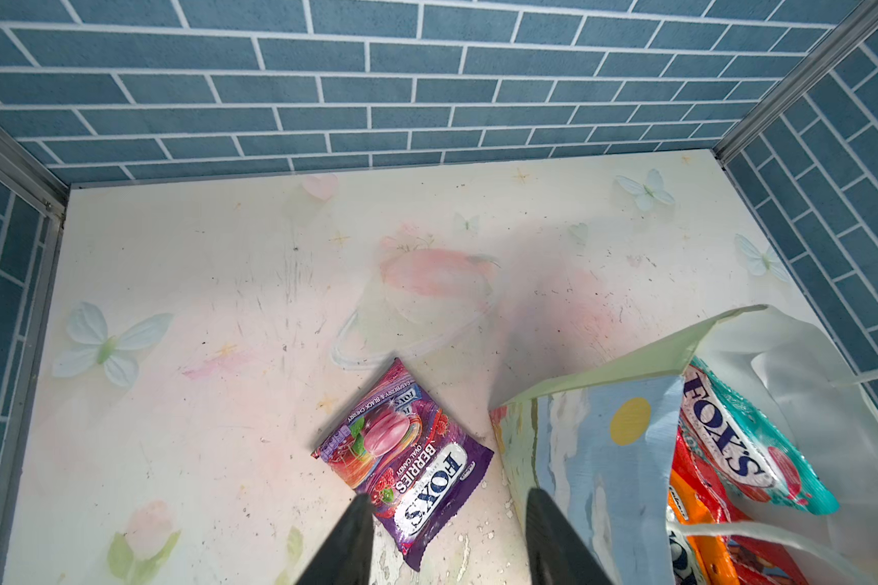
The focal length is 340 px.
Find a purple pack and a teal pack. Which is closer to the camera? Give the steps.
Purple pack: pixel (401, 453), depth ≈ 37.1 cm
Teal pack: pixel (729, 430), depth ≈ 25.5 cm
Compare the depths: 25.5 < 37.1
Closer: teal pack
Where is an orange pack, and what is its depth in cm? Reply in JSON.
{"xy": [712, 560], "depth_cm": 23.3}
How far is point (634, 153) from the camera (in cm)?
68.7
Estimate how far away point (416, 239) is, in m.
0.521
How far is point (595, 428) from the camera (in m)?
0.228
